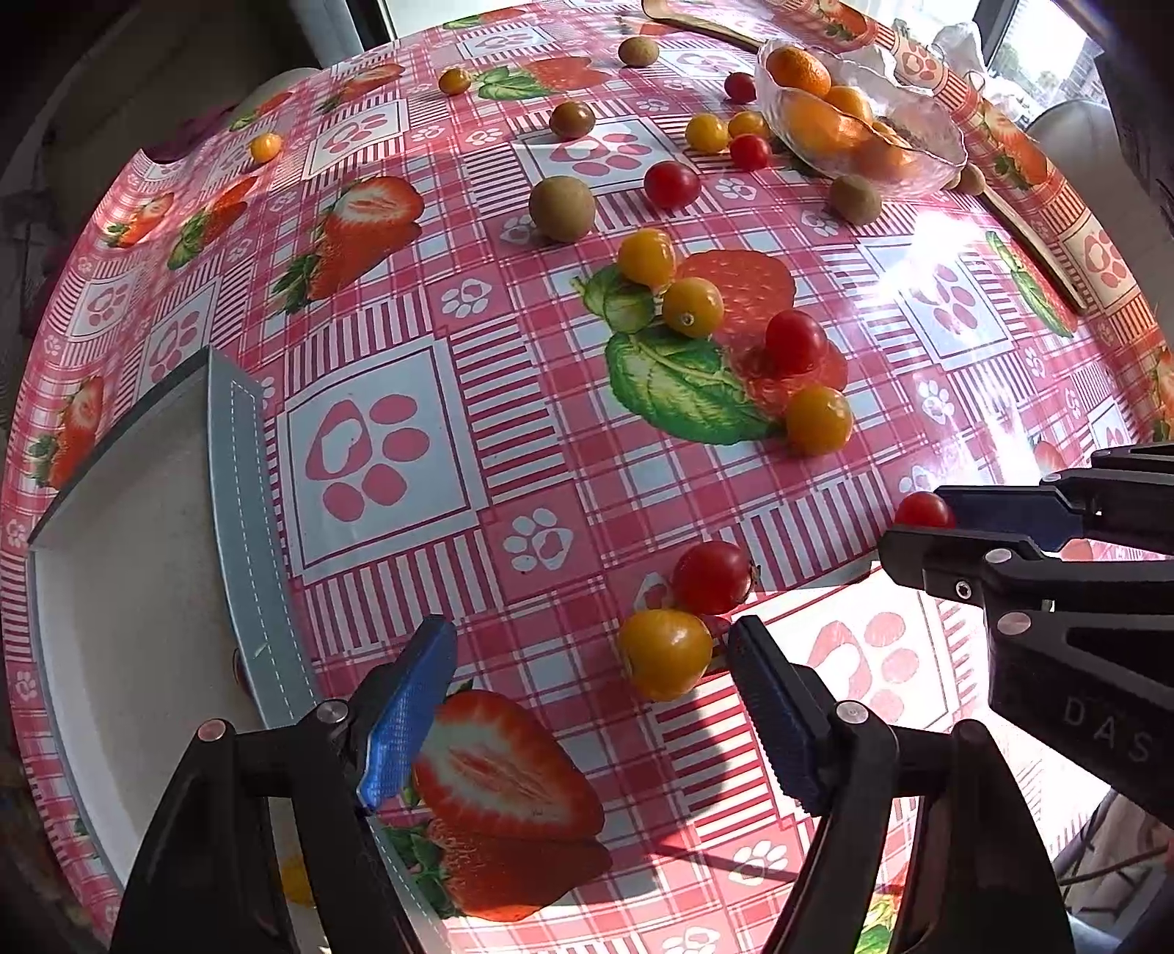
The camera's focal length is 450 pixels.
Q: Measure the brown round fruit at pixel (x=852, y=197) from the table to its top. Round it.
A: 2 cm
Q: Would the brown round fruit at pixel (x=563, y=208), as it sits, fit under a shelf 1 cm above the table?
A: no
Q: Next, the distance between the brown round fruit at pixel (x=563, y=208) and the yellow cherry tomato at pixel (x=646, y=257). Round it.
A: 4 cm
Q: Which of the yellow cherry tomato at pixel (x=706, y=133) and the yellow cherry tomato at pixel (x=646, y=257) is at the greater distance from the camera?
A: the yellow cherry tomato at pixel (x=706, y=133)
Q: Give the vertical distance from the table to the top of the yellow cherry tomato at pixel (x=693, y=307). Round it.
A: 2 cm
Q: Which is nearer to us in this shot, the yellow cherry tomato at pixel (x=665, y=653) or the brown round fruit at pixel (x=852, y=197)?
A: the yellow cherry tomato
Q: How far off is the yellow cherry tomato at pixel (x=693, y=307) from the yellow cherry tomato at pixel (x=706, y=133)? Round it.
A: 12 cm
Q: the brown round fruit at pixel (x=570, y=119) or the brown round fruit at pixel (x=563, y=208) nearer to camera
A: the brown round fruit at pixel (x=563, y=208)
